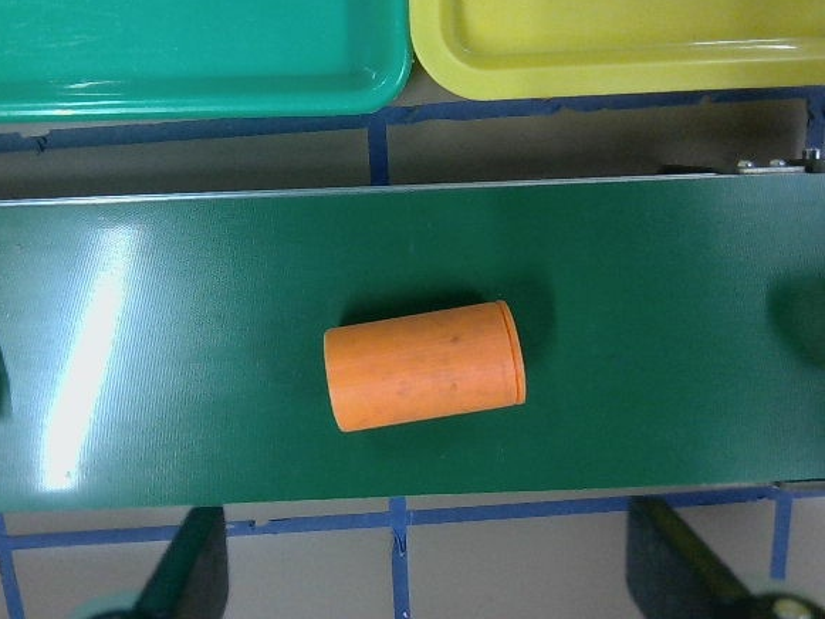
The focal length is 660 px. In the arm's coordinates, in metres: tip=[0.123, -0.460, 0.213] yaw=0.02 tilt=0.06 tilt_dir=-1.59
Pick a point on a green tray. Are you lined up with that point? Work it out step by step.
Green tray: pixel (84, 26)
Spot straight below the gripper: (404, 379)
Gap right in the picture ~ -0.160 m
Gap up in the picture ~ 0.160 m
Picture right, in the arm's axes = (cos(yaw), sin(yaw)) = (cos(0.02), sin(0.02)) = (1.000, 0.020)
Picture up, in the arm's axes = (-sin(yaw), cos(yaw)) = (-0.020, 1.000)
Move = gap right * picture right + gap up * picture up = -0.160 * (1.000, 0.020) + 0.160 * (-0.020, 1.000) = (-0.163, 0.157) m
Target = tip + move = (0.123, -0.460) + (-0.163, 0.157) = (-0.040, -0.303) m
Distance to move = sqrt((-0.163)**2 + 0.157**2) = 0.226 m
Lined up (within 0.02 m)? 0.226 >= 0.02, so no
